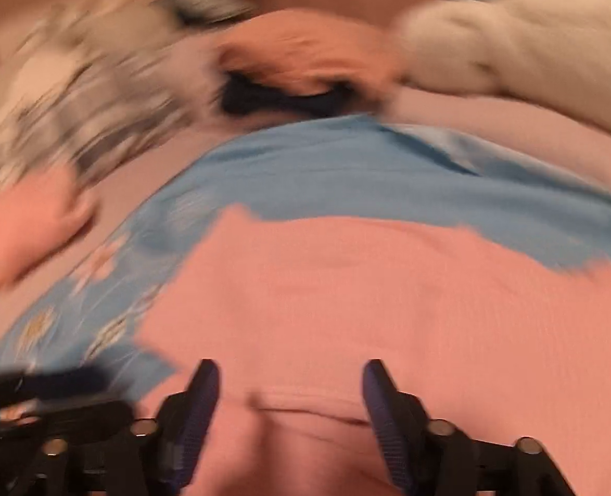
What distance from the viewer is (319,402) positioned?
0.161m

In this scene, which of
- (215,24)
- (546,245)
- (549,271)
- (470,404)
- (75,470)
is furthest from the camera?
(215,24)

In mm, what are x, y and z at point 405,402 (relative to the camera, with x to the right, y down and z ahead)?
(32, 46, 87)

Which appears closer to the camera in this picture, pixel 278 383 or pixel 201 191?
pixel 278 383

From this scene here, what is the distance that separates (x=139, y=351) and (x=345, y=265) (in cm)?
17.4

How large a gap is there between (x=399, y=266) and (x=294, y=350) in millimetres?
100

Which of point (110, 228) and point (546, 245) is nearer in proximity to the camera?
point (546, 245)

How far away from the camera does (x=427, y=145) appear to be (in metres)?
0.347

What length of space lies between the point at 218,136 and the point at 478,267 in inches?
21.67

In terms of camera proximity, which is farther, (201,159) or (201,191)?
(201,159)

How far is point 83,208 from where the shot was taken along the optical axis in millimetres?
395

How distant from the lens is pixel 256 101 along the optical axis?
499 mm

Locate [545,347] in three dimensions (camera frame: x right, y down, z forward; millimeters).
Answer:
(151, 56, 151)

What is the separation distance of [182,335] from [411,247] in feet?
0.616

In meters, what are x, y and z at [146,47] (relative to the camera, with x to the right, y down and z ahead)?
(-0.483, -0.657, 0.777)

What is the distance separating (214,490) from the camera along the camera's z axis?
12.6cm

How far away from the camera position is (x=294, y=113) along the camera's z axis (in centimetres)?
48.2

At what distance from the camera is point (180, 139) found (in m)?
0.663

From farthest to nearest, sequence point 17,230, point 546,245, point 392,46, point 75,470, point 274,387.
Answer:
point 392,46 → point 17,230 → point 546,245 → point 274,387 → point 75,470

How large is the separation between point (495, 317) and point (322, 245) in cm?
14.8

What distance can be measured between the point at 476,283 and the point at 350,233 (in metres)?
0.114

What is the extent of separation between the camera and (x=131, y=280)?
0.288 m

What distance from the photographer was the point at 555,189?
24.4cm
